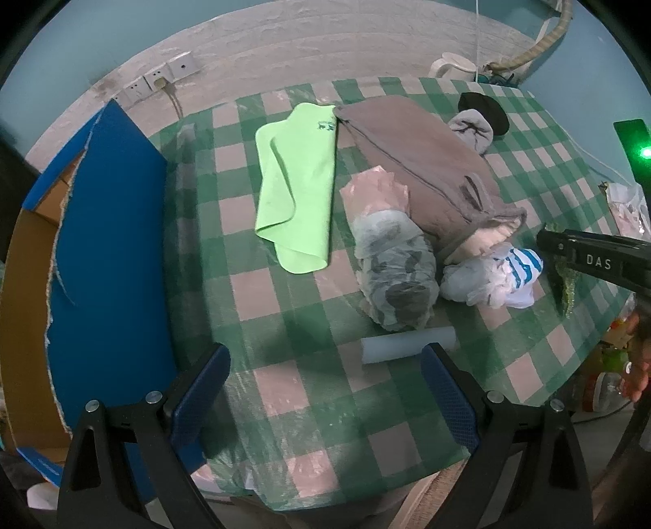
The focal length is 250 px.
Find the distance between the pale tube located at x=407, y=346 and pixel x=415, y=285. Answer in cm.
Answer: 4.4
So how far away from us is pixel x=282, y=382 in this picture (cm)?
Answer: 16.0
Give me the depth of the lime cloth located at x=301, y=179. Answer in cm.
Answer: 21.0
